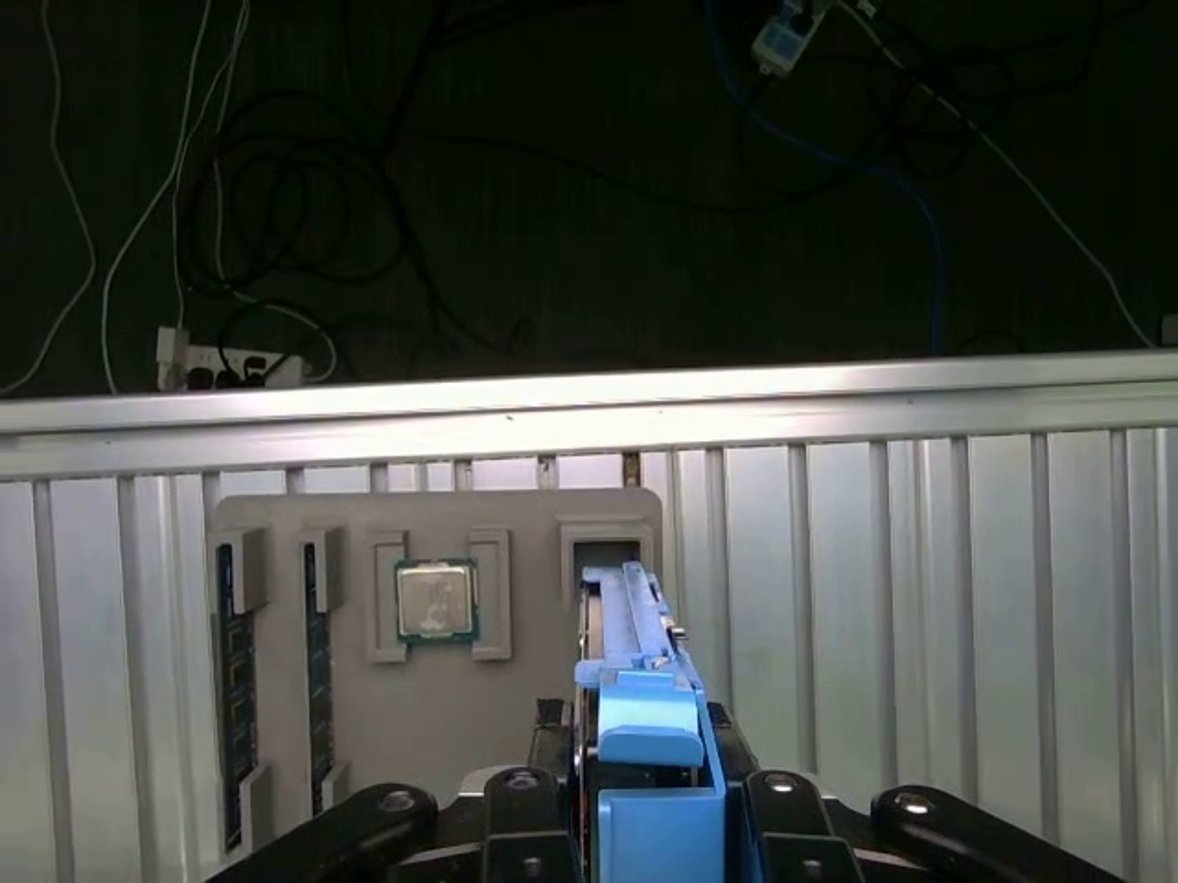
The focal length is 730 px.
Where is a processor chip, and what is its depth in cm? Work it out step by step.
Location: (437, 600)
Endpoints: (434, 559), (437, 641)
Size in the image = √((437 - 434)² + (641 - 559)²) = 82 px
True size ≈ 3.7 cm
Depth = focal length · true size / size in the image = 730 · 3.7 / 82 = 32.9 cm
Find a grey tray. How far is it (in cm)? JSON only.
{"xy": [534, 517], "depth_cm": 33.8}
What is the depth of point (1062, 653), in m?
0.36
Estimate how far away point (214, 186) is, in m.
1.17
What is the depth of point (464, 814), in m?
0.11
